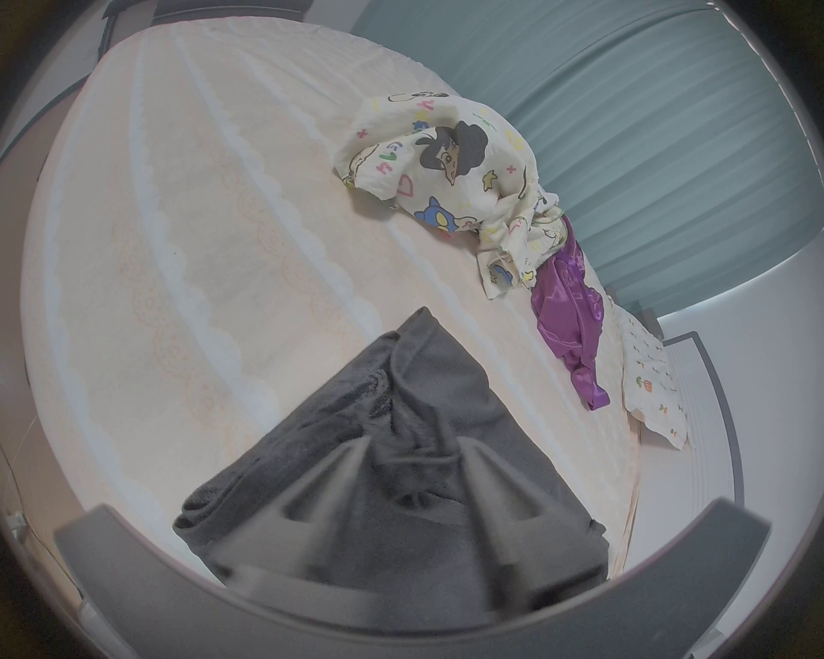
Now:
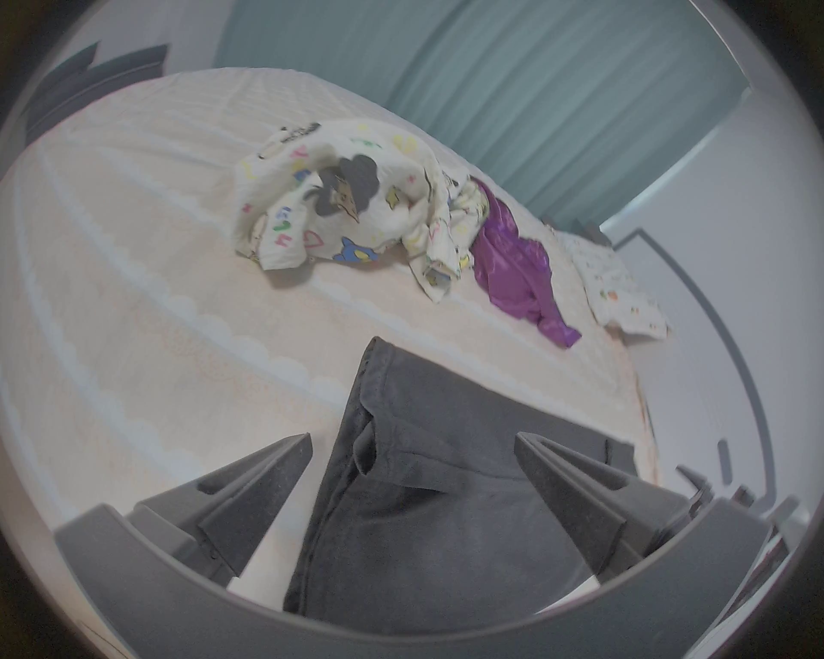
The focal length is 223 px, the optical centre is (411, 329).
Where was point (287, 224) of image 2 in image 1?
[393, 156]
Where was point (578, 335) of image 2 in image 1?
[606, 400]
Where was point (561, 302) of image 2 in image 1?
[599, 367]
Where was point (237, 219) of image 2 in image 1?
[349, 140]
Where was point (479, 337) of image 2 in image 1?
[517, 349]
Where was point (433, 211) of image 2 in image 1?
[519, 211]
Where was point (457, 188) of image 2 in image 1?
[545, 206]
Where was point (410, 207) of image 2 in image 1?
[499, 198]
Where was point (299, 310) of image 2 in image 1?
[368, 238]
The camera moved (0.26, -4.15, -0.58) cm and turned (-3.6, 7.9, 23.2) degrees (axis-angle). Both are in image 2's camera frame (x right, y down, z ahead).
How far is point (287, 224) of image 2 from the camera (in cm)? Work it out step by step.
Match in image 1: (393, 156)
Lens distortion: too large to triangulate
Depth by eye: about 12.3 cm
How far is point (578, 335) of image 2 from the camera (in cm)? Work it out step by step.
Match in image 1: (606, 400)
Lens distortion: too large to triangulate
Depth by eye: about 34.4 cm
